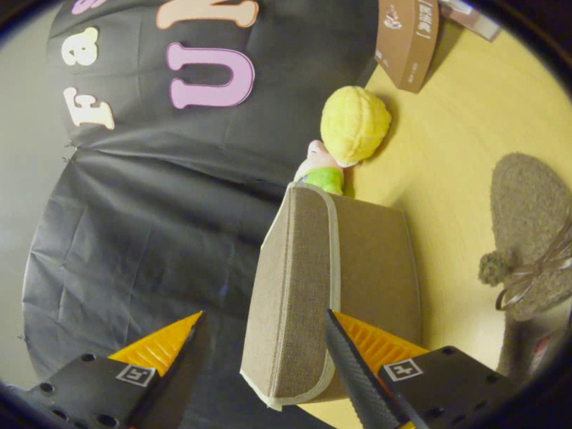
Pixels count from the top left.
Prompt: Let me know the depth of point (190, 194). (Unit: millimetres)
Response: 913mm or so.

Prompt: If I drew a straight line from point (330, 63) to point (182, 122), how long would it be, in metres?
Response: They're about 0.599m apart.

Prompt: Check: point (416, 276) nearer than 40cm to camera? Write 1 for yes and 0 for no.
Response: 1

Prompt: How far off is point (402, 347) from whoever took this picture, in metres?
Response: 0.085m.

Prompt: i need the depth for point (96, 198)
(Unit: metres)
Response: 0.811m from the camera.

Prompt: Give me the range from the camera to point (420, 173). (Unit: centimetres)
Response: Somewhere near 28.4cm.

